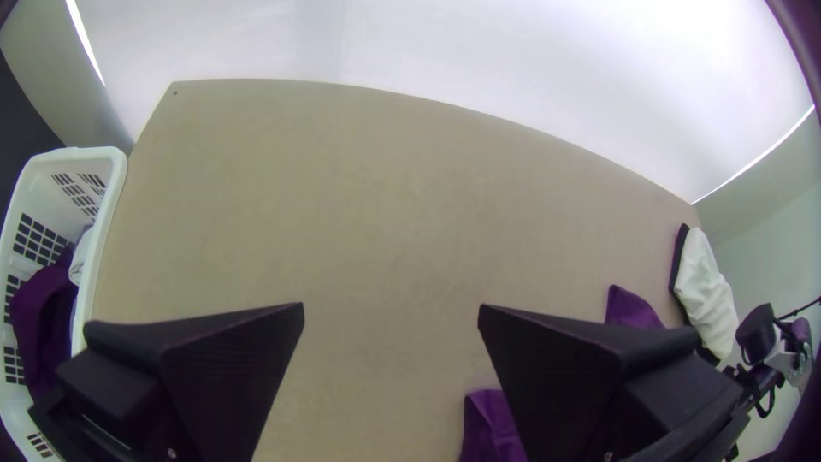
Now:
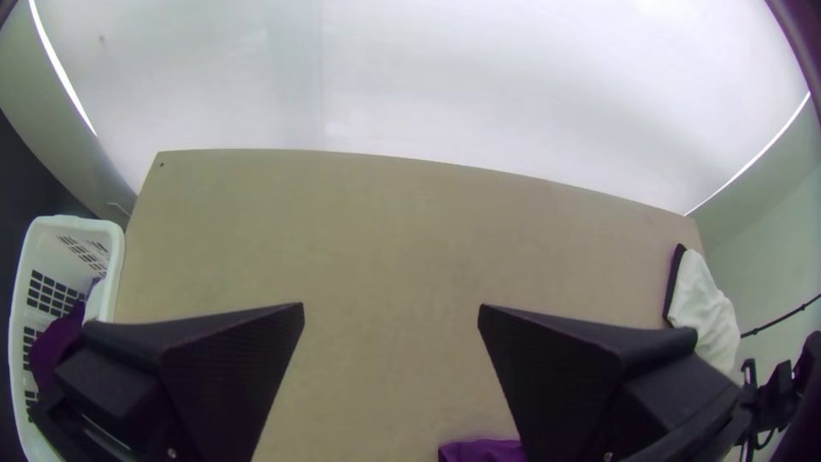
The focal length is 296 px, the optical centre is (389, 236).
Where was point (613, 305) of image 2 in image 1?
[626, 267]
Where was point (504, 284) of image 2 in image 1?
[528, 227]
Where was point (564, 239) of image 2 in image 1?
[582, 195]
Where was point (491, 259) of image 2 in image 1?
[515, 201]
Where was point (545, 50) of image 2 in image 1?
[568, 18]
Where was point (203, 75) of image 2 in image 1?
[228, 11]
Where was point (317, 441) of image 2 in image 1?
[331, 385]
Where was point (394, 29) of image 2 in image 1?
out of view
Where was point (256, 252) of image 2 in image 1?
[274, 173]
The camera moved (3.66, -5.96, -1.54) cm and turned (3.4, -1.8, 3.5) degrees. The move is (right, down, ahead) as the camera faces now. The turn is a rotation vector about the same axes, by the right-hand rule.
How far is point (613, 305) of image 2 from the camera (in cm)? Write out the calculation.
Same point in image 1: (626, 267)
Lens distortion: too large to triangulate
Estimated depth ≈ 34.0 cm
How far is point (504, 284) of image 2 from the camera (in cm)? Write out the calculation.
Same point in image 1: (528, 227)
Lens distortion: too large to triangulate
Estimated depth ≈ 33.2 cm
